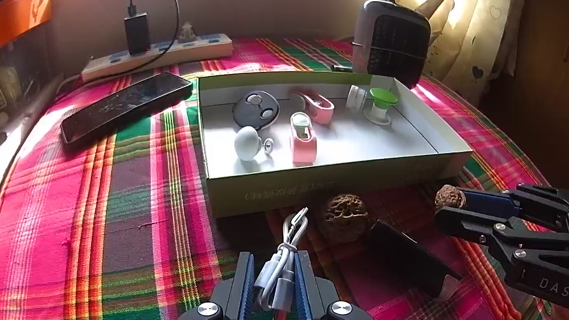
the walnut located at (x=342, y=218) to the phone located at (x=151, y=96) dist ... 24.0 cm
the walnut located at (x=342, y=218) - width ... 3.0 cm
